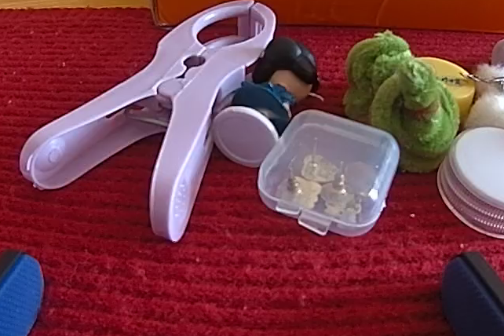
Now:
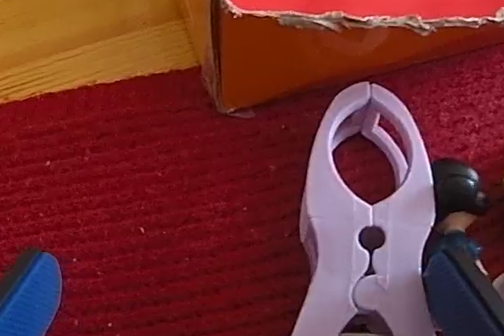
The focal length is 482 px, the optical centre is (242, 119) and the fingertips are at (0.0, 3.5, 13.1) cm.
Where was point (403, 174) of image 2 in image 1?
[244, 39]
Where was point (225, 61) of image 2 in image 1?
out of view
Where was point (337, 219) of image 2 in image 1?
[175, 49]
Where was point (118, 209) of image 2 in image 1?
[58, 56]
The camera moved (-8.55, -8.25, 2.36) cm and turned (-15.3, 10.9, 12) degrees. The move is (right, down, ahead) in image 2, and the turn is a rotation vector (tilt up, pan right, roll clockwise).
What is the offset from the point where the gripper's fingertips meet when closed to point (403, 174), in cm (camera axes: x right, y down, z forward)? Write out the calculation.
In image 1: (244, 39)
Lens distortion: small
With the camera's turn undone = (244, 39) rotated by (15.3, -10.9, -12) degrees = (114, -94)
Parallax in x = 114 - 403 = -289 px
Pixels from centre = 114 - 242 = -128 px
Depth = (focal length · move right - pixels from centre · move ahead) / parallax = (482 · (-8.55) - (-128) · 2.36) / (-289) = (-4121.1 - (-302.08)) / (-289) = -3819.02 / (-289) = 13.2 cm
Right of the camera ≈ 4.6 cm
Down from the camera ≈ 1.6 cm
Offset = (right, down, depth) - fingertips = (4.6, 1.6, 13.2) - (0.0, 3.5, 13.1) = (4.6, -1.9, 0.1) cm
If I closed now, would that point be between the fingertips? no
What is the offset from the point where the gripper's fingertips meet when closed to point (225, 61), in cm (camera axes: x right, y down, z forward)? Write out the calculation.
In image 1: out of view, so can't triangulate
Estimated depth ≈ 14.6 cm
Right of the camera = (x - centre x) · depth / focal length = (225 - 242) · 14.6 / 482 = -0.5 cm
Down from the camera = (y - centre y) · depth / focal length = (61 - 119) · 14.6 / 482 = -1.8 cm
Offset = (right, down, depth) - fingertips = (-0.5, -1.8, 14.6) - (0.0, 3.5, 13.1) = (-0.5, -5.3, 1.5) cm
If I closed now, would that point be between the fingertips? no
